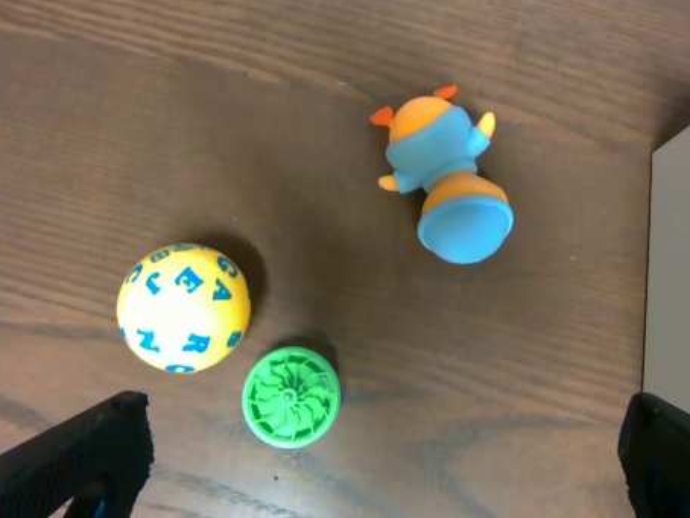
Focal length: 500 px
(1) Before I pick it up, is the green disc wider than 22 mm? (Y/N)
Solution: Y.
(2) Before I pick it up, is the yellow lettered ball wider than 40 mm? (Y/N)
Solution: Y.
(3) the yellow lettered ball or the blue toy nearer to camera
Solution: The yellow lettered ball is in front.
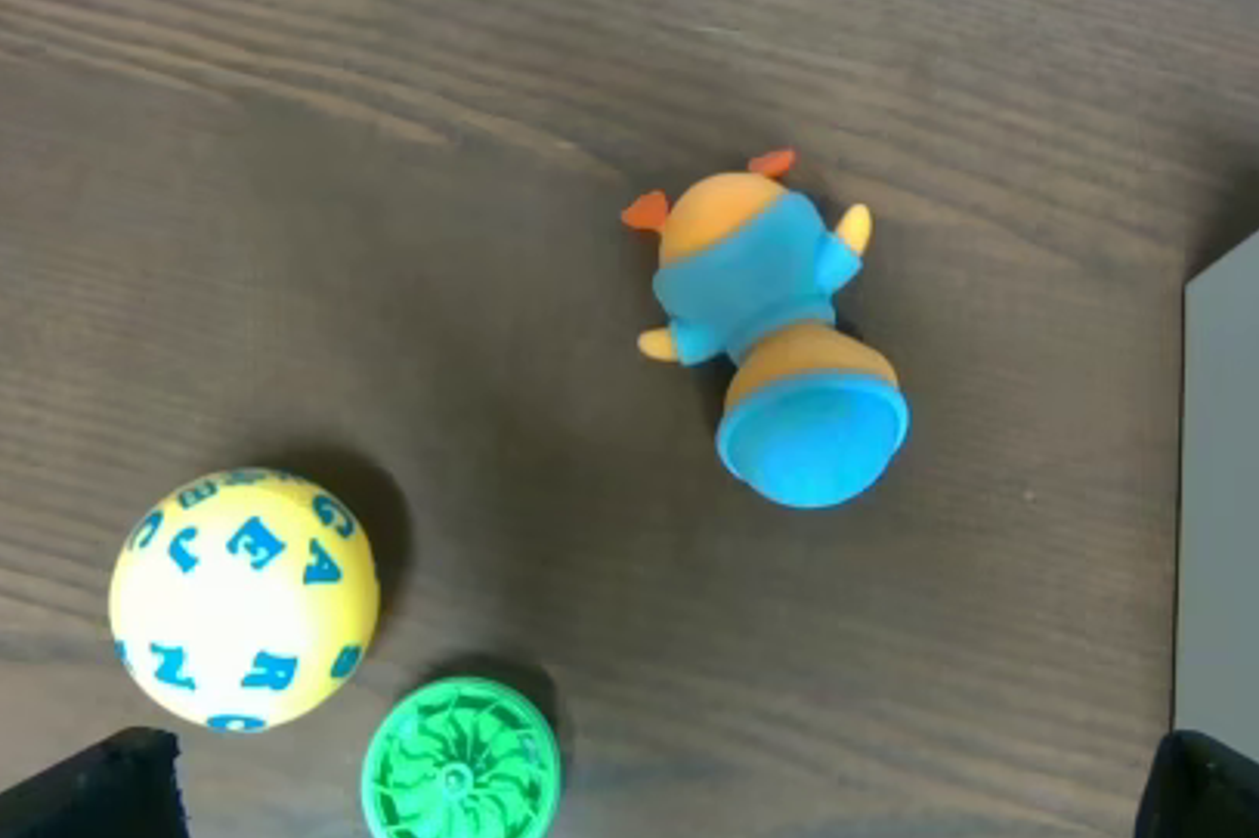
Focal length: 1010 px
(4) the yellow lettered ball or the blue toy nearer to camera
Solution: The yellow lettered ball is in front.
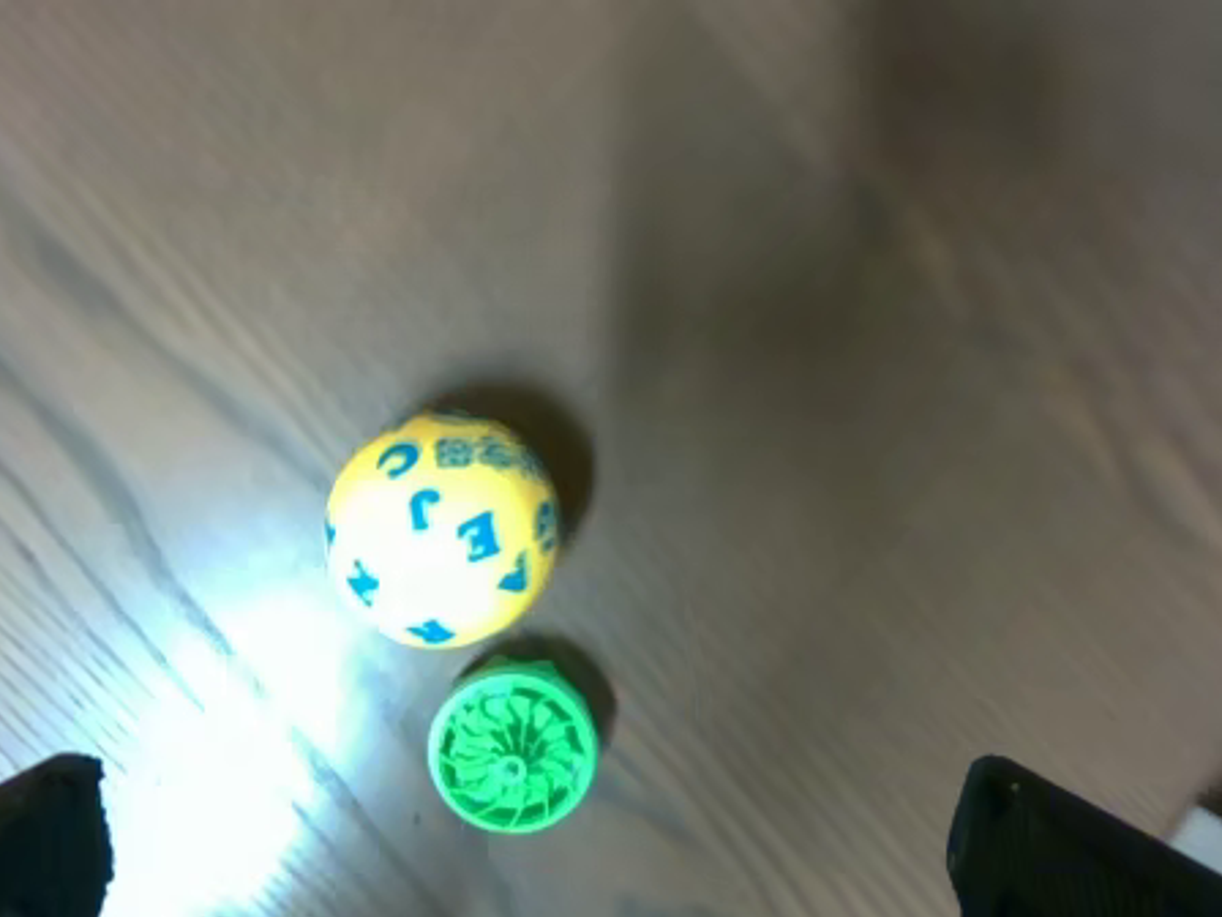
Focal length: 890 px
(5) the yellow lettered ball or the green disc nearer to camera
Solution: The yellow lettered ball is in front.
